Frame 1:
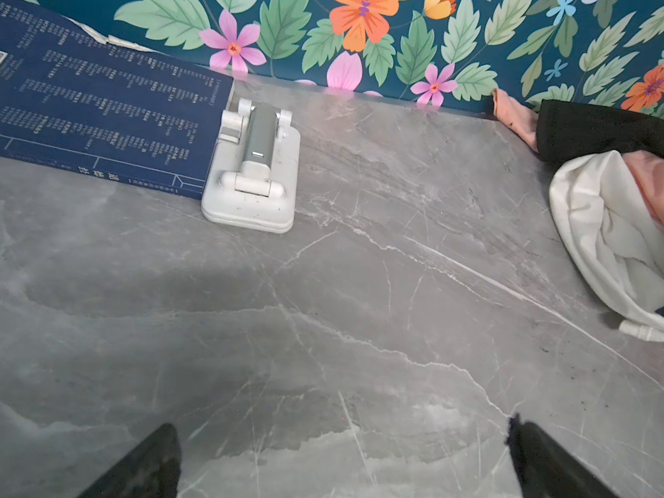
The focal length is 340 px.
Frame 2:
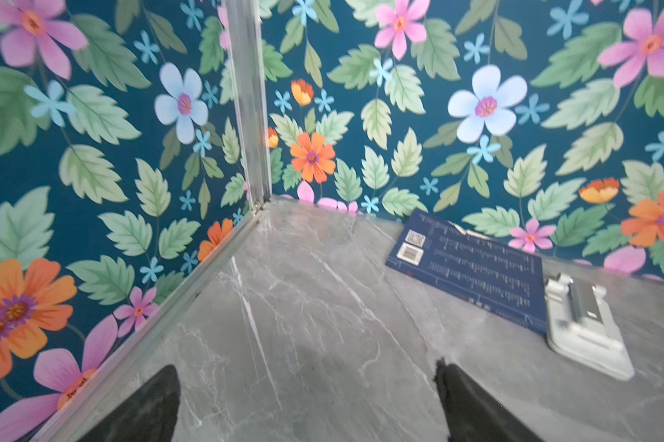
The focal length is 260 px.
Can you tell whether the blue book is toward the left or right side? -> right
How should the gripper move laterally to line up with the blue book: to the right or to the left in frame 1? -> left
